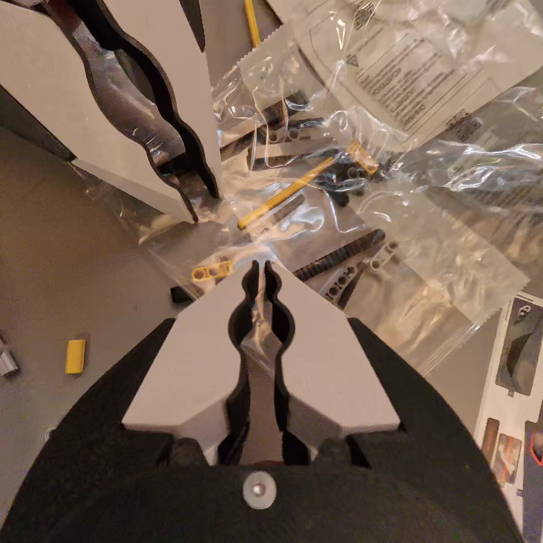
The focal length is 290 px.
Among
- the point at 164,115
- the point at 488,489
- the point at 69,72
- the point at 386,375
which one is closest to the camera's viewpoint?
the point at 488,489

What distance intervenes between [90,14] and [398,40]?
18.8cm

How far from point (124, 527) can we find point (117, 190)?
0.528ft

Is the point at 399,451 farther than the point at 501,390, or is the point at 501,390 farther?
the point at 501,390

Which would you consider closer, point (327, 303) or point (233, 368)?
point (233, 368)

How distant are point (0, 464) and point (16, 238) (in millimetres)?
113

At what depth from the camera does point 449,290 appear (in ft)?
0.590

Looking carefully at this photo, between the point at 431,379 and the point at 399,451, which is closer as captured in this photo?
the point at 399,451

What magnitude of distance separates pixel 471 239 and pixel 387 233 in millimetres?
57

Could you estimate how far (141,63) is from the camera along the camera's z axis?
0.117 meters

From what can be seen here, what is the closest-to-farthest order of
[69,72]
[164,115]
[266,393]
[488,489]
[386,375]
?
[488,489] → [386,375] → [69,72] → [164,115] → [266,393]

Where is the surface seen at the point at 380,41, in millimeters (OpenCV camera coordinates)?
(71, -148, 202)

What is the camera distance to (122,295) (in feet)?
0.502

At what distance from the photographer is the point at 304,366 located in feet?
0.251

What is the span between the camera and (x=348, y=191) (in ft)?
0.596

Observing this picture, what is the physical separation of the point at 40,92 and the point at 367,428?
13.5 cm

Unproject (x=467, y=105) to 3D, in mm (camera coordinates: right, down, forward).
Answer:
(130, -108, 203)

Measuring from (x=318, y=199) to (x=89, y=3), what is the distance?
0.416 feet

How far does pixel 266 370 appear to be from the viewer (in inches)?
6.12

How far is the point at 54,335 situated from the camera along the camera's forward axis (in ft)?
0.473

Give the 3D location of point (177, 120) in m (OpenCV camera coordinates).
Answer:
(-0.040, -0.063, 0.125)

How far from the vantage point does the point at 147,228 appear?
16.1 centimetres

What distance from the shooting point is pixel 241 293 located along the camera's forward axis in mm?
106
